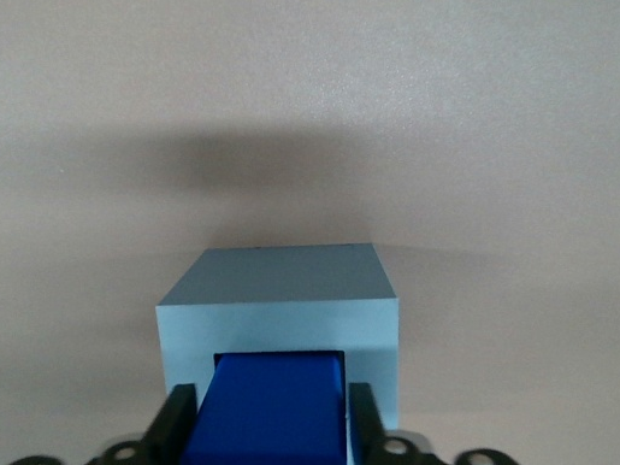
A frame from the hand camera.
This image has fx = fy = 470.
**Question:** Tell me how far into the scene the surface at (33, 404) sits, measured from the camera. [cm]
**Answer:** about 26.8 cm

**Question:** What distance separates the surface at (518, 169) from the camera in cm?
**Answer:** about 23.0 cm

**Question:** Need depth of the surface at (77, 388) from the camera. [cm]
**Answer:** about 26.5 cm

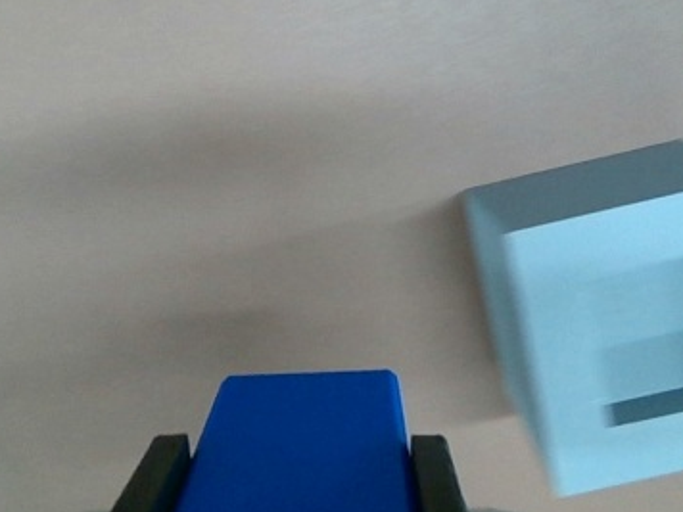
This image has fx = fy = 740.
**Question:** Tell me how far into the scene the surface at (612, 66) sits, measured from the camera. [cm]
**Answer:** about 28.0 cm

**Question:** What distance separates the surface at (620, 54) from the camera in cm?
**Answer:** about 27.9 cm

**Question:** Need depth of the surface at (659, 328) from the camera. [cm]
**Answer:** about 23.5 cm

